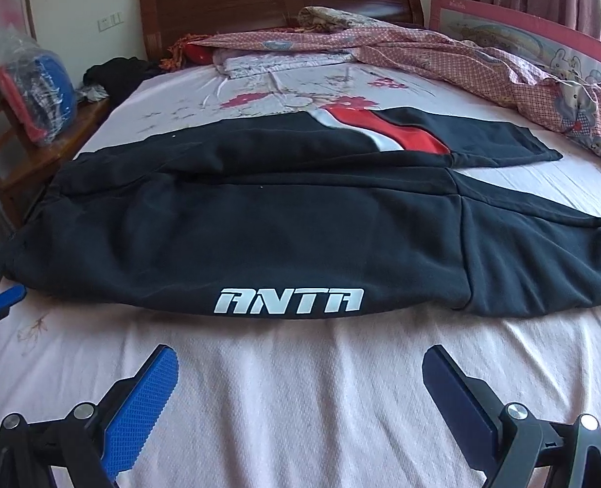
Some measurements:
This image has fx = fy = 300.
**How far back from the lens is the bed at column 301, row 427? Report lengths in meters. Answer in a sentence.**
Measured from the camera, the bed at column 301, row 427 is 0.151 meters away.

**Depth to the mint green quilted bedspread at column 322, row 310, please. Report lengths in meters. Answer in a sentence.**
I'd need a view that shows the mint green quilted bedspread, and this one doesn't.

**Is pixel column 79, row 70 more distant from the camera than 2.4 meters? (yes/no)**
no

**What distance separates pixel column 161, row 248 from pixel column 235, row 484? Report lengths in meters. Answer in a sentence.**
The straight-line distance between pixel column 161, row 248 and pixel column 235, row 484 is 0.201 meters.

